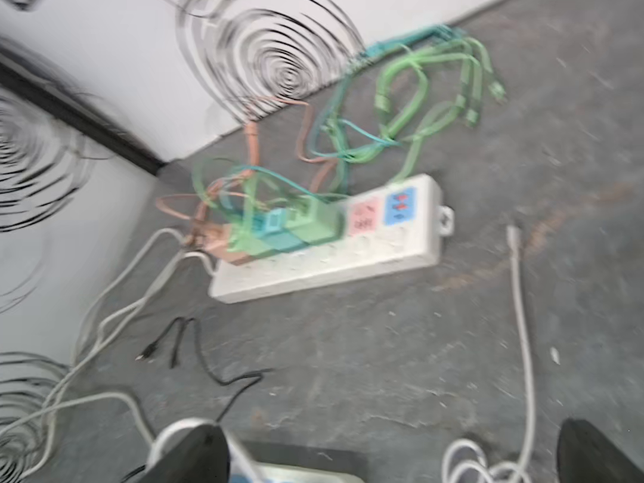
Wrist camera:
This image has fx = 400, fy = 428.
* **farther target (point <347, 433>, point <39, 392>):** point <39, 392>
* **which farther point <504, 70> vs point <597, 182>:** point <504, 70>
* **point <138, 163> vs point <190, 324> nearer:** point <190, 324>
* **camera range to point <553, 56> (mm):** 347
